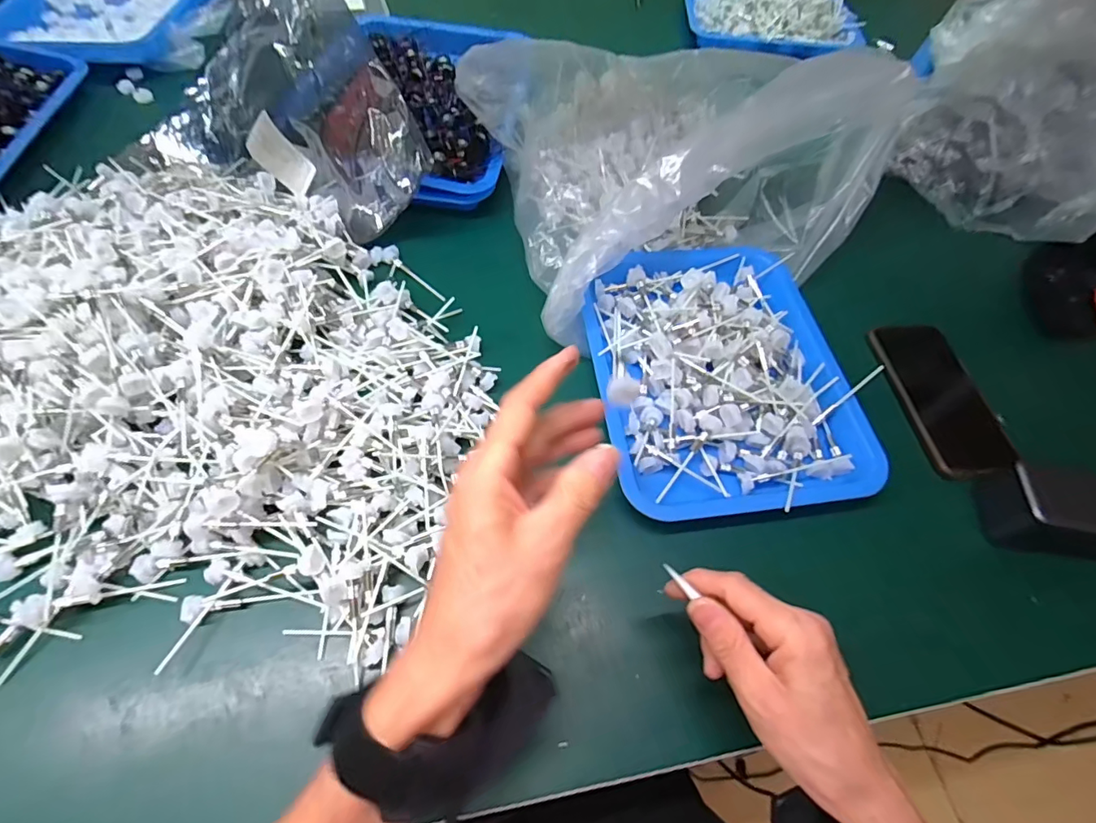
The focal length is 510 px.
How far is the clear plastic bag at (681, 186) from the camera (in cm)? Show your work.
Endpoints: (456, 86), (919, 86)
Actual span ≈ 48.4 cm
Span in the image = 919 - 456 = 463 px
Depth = focal length · actual span / span in the image = 510 · 48.4 / 463 = 53.3 cm
